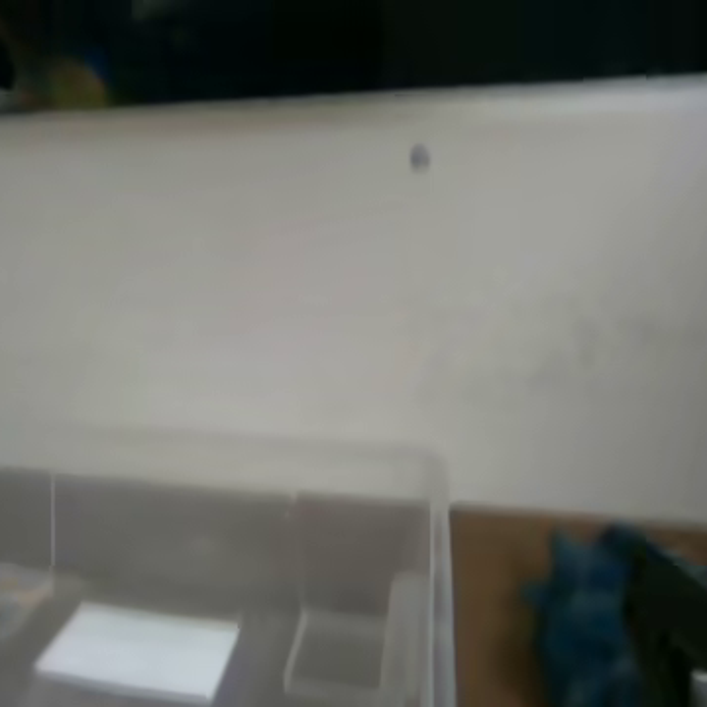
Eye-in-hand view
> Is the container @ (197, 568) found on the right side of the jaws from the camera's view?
no
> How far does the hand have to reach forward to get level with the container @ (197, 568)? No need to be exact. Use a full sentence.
Ignoring sideways offset, the container @ (197, 568) is ahead of the fingertips along the gripper's pointing direction by 306 millimeters.
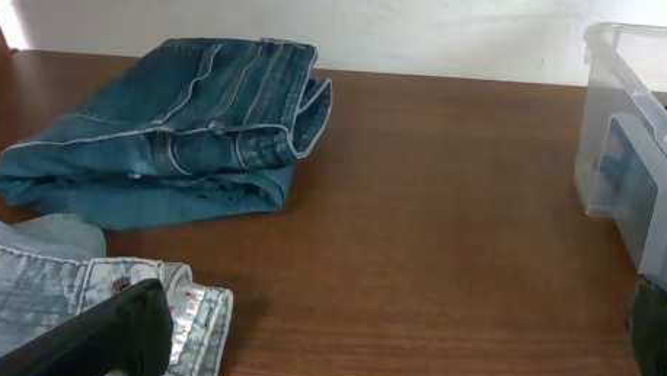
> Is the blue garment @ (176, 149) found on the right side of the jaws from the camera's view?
no
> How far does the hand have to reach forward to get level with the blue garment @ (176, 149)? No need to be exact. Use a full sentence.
Ignoring sideways offset, the blue garment @ (176, 149) is ahead of the fingertips along the gripper's pointing direction by 235 millimeters.
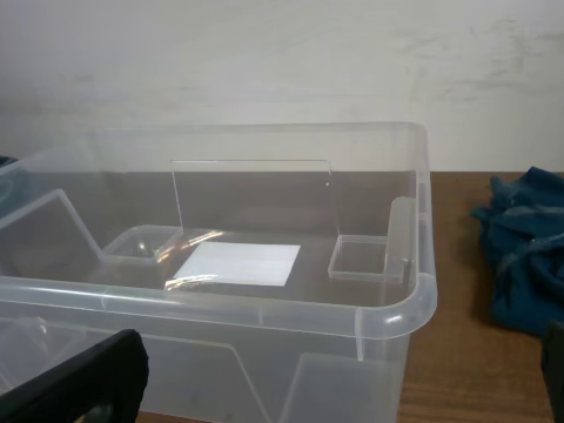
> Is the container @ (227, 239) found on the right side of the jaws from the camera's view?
no
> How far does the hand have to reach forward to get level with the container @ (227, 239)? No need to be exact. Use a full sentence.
Ignoring sideways offset, the container @ (227, 239) is ahead of the fingertips along the gripper's pointing direction by 338 millimeters.
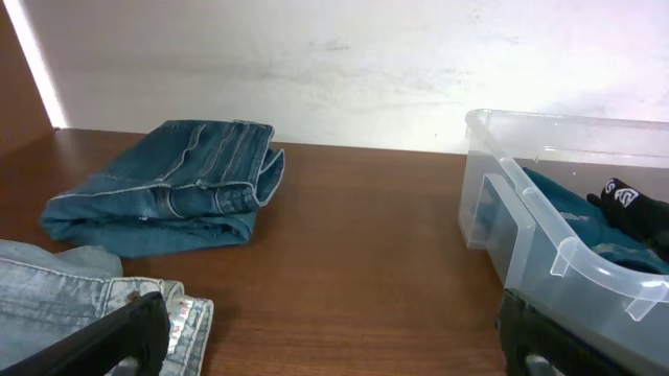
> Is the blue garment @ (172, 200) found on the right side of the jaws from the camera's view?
no
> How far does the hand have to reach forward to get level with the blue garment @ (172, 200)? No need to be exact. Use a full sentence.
Ignoring sideways offset, the blue garment @ (172, 200) is ahead of the fingertips along the gripper's pointing direction by 235 millimeters.
